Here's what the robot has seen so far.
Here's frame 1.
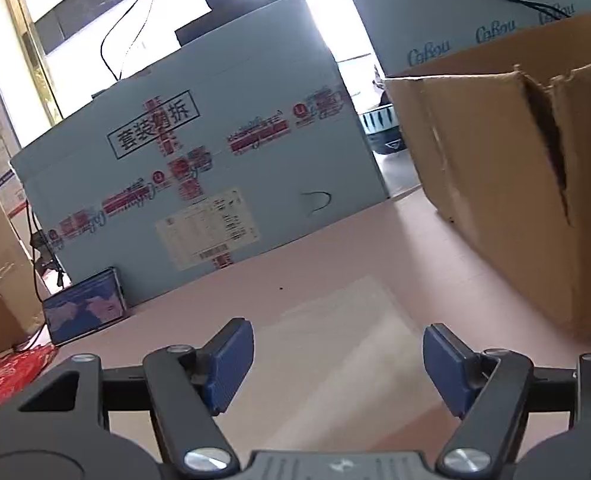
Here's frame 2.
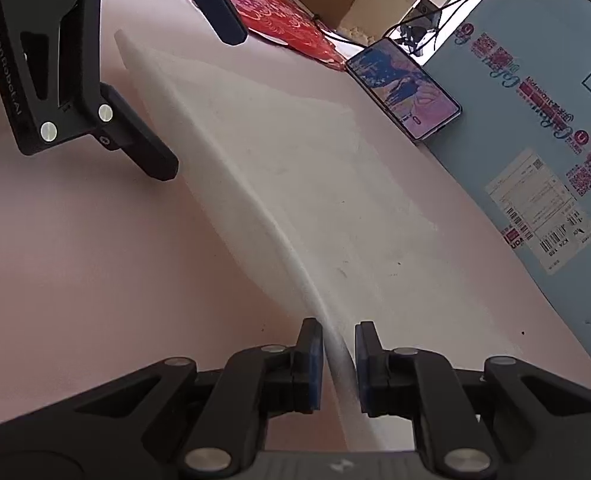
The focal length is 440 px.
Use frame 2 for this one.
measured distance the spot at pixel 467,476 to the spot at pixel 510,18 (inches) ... 21.4
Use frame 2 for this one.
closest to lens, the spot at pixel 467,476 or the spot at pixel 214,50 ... spot at pixel 467,476
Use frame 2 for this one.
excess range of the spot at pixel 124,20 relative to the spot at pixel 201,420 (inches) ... 9.0
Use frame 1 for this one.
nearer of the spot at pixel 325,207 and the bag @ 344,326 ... bag @ 344,326
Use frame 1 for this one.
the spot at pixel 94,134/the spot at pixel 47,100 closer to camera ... spot at pixel 94,134
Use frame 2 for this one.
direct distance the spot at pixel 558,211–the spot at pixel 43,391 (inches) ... 18.9
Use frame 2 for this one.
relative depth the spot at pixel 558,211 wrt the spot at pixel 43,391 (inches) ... 12.1
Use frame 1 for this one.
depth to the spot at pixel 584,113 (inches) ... 5.1
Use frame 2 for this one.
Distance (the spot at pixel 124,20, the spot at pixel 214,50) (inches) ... 3.4
